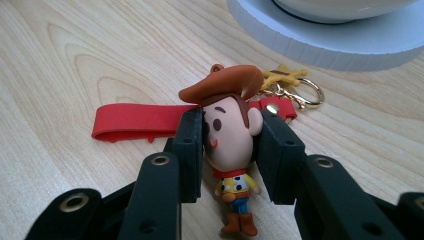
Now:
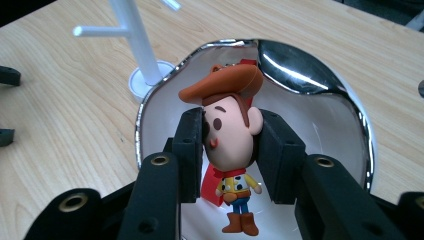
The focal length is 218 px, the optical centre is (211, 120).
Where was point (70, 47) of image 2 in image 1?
out of view
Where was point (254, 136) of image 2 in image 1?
moved
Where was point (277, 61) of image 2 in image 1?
out of view
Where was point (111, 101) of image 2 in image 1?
out of view
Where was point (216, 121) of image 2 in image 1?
moved
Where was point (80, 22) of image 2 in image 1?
out of view
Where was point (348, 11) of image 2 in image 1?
out of view
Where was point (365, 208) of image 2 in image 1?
on the gripper
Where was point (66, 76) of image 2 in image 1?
out of view
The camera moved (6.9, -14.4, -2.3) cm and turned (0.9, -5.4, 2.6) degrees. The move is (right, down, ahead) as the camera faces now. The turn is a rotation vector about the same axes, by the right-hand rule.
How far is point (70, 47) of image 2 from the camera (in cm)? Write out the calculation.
Same point in image 1: out of view, so can't triangulate
Depth ~ 31.6 cm
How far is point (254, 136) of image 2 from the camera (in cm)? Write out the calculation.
Same point in image 1: it moved, so can't triangulate
Depth ~ 9.9 cm
